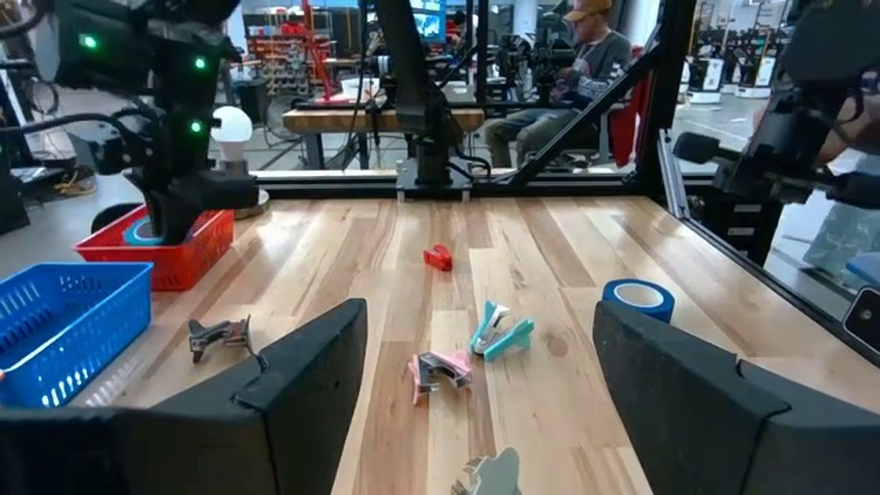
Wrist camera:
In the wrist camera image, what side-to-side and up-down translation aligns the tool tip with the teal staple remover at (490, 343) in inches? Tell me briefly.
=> It needs 1.2 in to the right and 5.8 in down.
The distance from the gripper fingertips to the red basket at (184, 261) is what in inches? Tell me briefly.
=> Close to 17.6 in.
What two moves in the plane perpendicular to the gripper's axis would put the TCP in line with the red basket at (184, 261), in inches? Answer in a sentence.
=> Move the gripper 11.0 in to the left and 4.4 in down.
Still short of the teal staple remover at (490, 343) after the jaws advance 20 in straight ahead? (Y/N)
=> N
